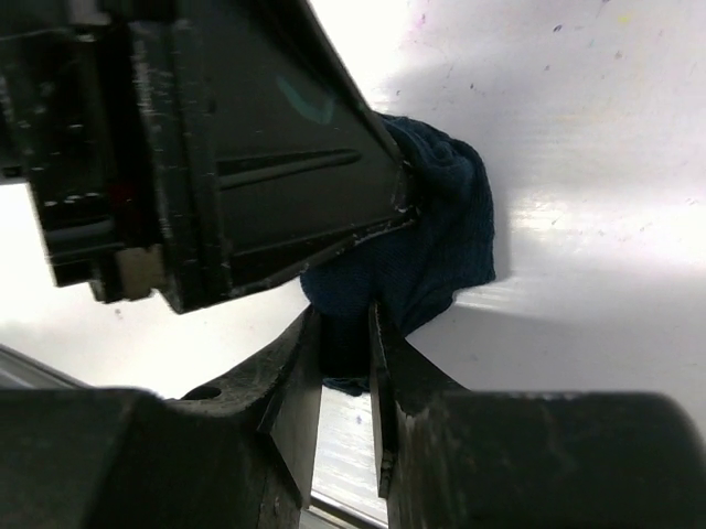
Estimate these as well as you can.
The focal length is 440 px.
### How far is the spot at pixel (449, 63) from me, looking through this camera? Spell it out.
One hundred fifty-seven millimetres

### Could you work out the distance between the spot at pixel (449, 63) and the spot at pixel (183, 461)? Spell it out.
One hundred fifty-four millimetres

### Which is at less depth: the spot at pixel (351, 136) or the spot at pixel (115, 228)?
The spot at pixel (115, 228)

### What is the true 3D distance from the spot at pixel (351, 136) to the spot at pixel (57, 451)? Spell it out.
Ninety-three millimetres

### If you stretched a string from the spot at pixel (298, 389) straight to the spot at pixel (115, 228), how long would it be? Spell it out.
Fifty-three millimetres

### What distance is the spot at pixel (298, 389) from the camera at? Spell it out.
One hundred one millimetres

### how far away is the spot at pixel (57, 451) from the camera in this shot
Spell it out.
Thirty-one millimetres

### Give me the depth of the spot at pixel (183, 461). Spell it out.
Forty-seven millimetres

